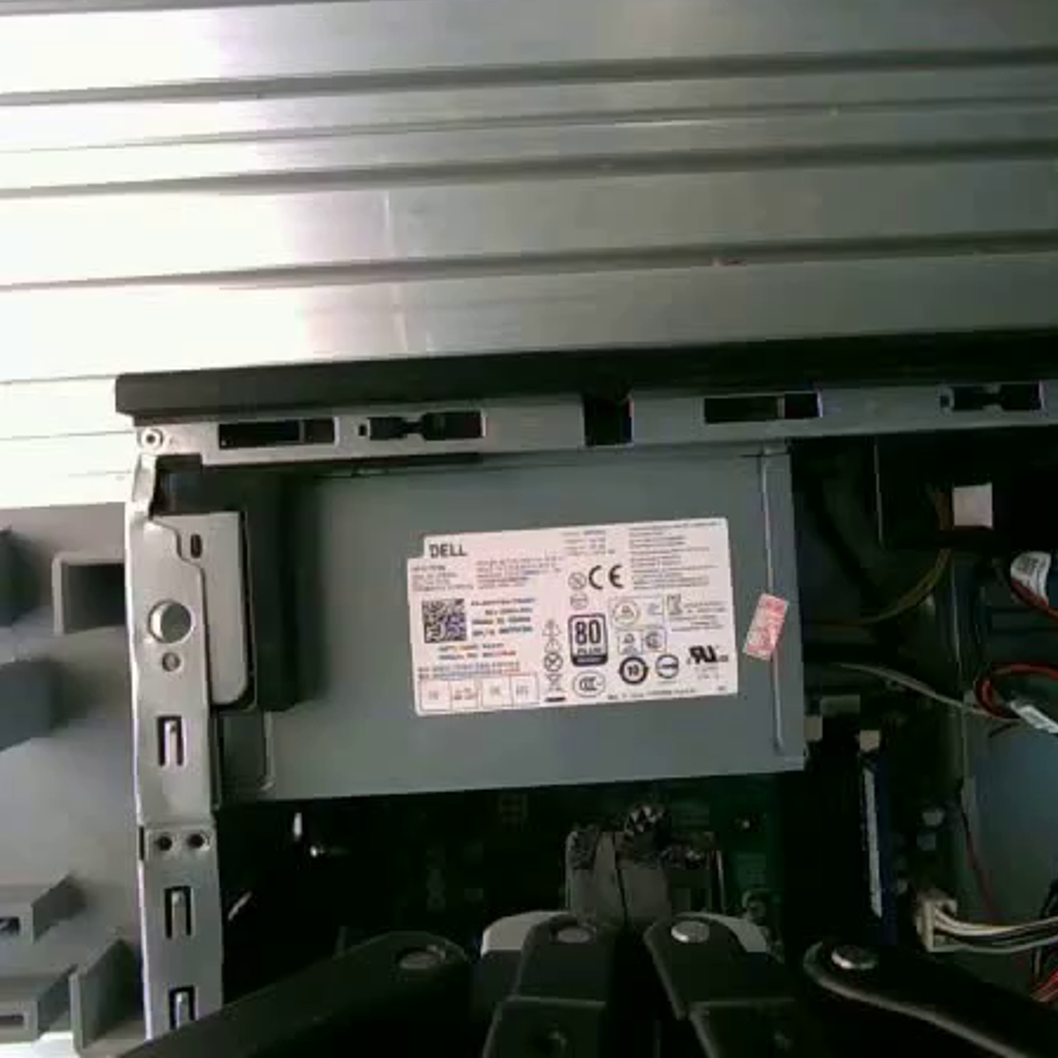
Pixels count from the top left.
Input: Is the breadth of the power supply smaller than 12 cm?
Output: yes
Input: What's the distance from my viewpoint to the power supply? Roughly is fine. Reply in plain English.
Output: Maybe 22 cm.
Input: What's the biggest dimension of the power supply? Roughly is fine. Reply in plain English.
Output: I'd guess 12 cm.
